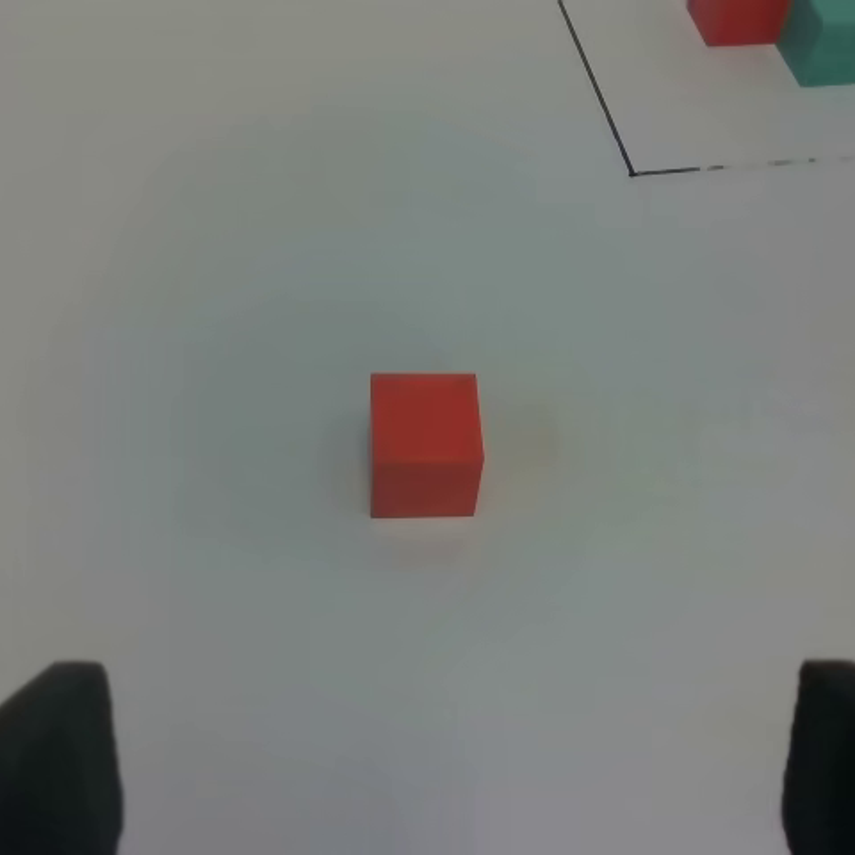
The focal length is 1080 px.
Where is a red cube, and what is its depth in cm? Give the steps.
Location: (424, 444)
Edge pixels: (427, 373), (427, 517)
Size in pixels = 517 - 373 = 144 px
Real size ≈ 5.1 cm
Depth = focal length * real size / size in pixels = 1080 * 5.1 / 144 = 38.2 cm
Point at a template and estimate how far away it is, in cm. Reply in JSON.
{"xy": [727, 116], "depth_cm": 51.5}
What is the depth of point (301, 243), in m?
0.459
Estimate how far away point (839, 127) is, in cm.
51.2
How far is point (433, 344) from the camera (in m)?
0.428
